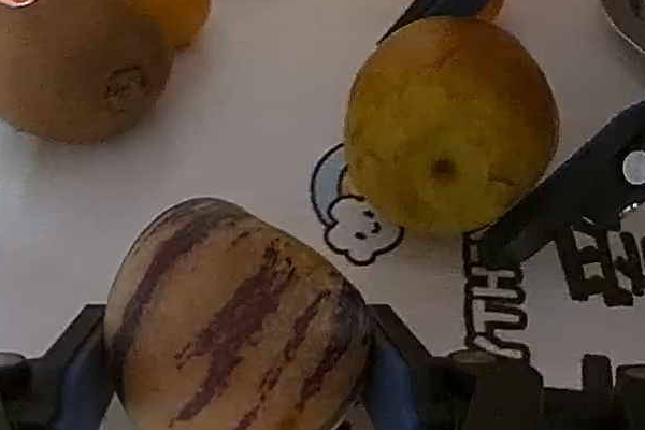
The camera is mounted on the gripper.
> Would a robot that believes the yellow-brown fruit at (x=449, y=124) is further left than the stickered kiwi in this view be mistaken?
Yes
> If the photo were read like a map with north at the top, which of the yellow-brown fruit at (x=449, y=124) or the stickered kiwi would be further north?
The stickered kiwi
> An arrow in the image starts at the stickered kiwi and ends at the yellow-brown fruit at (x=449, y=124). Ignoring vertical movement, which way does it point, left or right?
Right
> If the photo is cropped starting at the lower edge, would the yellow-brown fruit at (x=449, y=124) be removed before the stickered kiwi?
Yes
